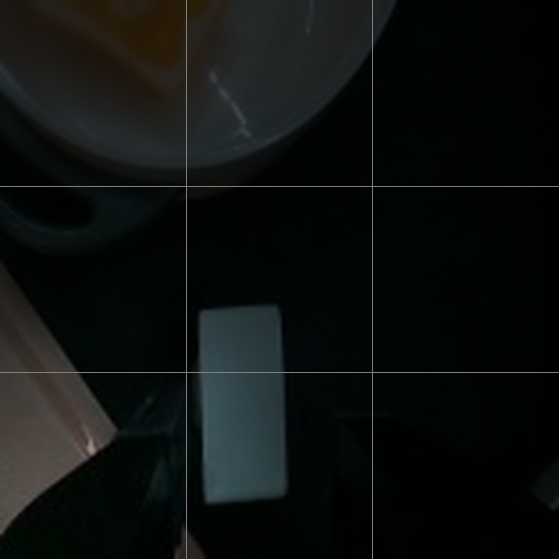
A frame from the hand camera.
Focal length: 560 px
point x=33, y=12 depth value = 151 millimeters.
